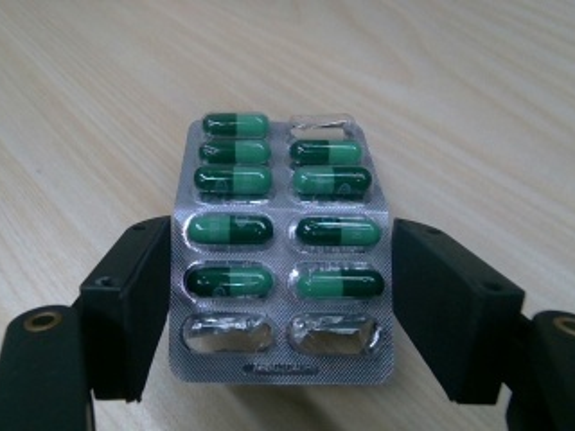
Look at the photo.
<question>How wide is the blister pack at x=279, y=243 where the fingers would close on it?</question>
<answer>4.8cm</answer>
<question>Depth estimate for the blister pack at x=279, y=243, please.</question>
<answer>8.4cm</answer>
